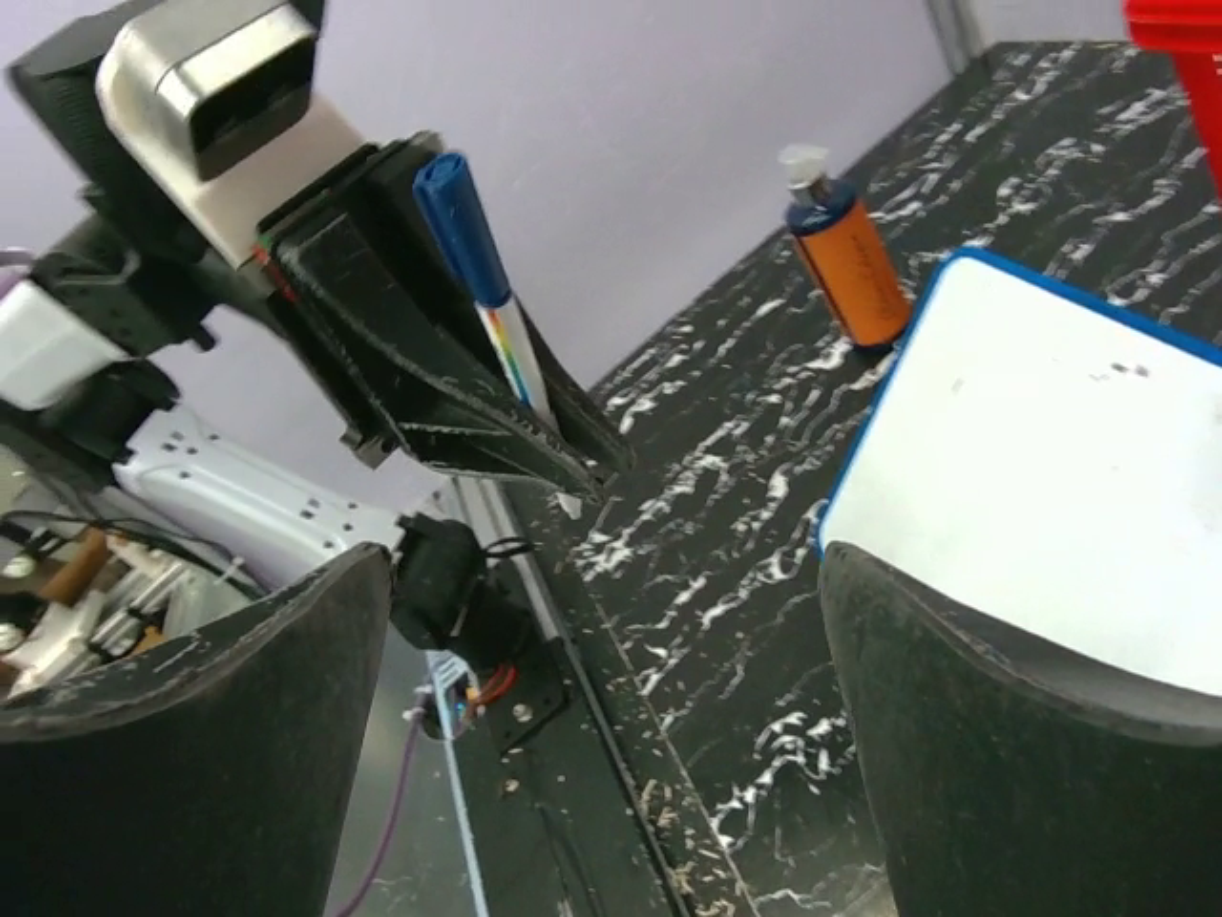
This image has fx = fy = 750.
Question: the depth at the blue cap? Roughly is fine. Don't use digits.
Answer: Seventeen centimetres

Question: Wider than 3 centimetres? I mean the blue cap.
Answer: No

